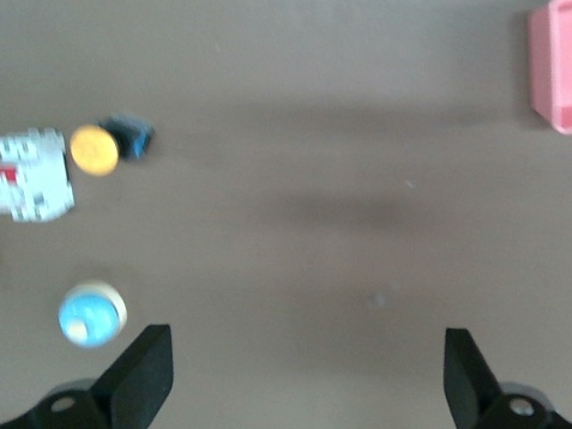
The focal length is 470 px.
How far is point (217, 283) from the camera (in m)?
0.504
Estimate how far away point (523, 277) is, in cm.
49.2
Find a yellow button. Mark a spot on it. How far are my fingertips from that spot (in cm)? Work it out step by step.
Where the fingertips would meet: pixel (313, 339), depth ~ 16.4 cm
Yellow button: pixel (94, 147), depth ~ 38.5 cm
Ahead = object depth - fingertip depth = 38.5 - 16.4 = 22.1 cm
Right of the fingertips ~ -19.8 cm
Down from the fingertips ~ -7.9 cm
Distance = sqrt(ahead**2 + right**2 + down**2) = sqrt(22.1**2 + (-19.8)**2 + (-7.9)**2) = 30.7 cm
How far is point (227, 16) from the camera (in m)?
0.431
